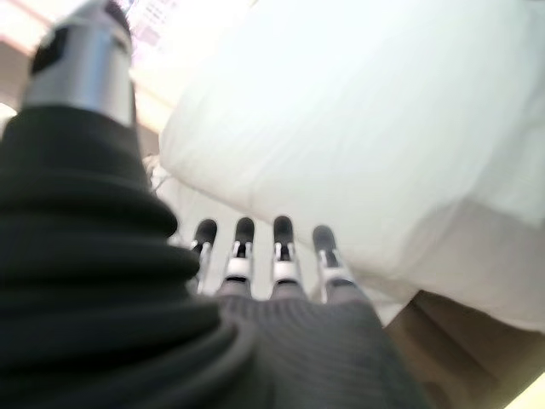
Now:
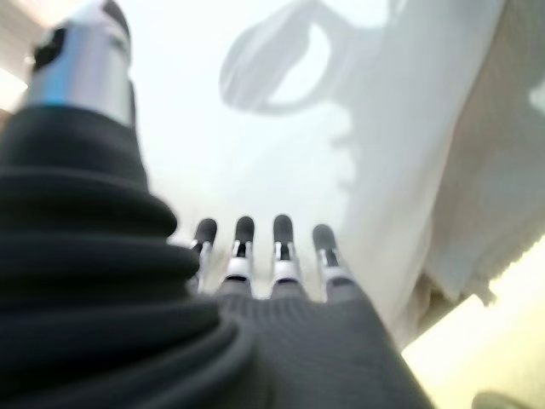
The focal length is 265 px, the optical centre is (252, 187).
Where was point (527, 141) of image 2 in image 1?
out of view
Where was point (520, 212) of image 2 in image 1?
out of view
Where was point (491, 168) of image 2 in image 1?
out of view
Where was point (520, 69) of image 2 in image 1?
out of view
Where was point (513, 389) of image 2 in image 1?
out of view
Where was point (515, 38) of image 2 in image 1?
out of view
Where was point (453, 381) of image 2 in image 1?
out of view
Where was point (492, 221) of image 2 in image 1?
out of view
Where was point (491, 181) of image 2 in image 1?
out of view
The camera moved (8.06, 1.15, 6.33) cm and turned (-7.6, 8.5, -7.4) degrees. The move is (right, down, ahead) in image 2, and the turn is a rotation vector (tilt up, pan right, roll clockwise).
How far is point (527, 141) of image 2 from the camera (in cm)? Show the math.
Same point in image 1: out of view, so can't triangulate
Estimated depth ≈ 31.0 cm
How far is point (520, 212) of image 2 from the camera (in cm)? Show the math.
Same point in image 1: out of view, so can't triangulate
Estimated depth ≈ 31.1 cm
